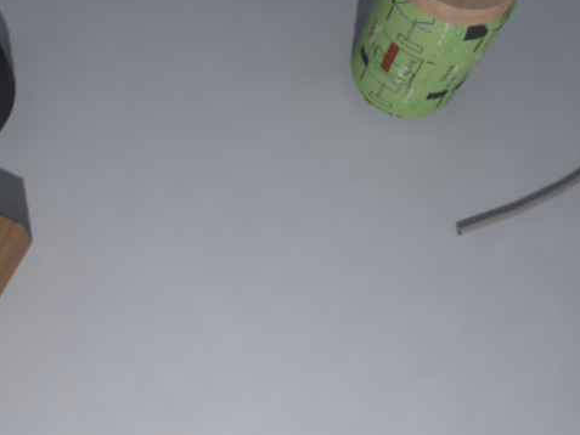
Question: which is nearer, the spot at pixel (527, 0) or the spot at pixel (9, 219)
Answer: the spot at pixel (9, 219)

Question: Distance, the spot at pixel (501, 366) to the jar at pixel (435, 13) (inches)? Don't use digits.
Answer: nine inches

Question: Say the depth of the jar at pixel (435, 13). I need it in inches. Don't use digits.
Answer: seventeen inches

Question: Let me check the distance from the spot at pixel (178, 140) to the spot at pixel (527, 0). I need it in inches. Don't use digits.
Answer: twelve inches

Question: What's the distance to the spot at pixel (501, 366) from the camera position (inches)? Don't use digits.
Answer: nineteen inches

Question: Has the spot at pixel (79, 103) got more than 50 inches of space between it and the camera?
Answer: no

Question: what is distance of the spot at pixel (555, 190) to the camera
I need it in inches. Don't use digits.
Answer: twenty-one inches

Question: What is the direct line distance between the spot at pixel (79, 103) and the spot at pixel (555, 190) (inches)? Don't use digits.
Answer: thirteen inches

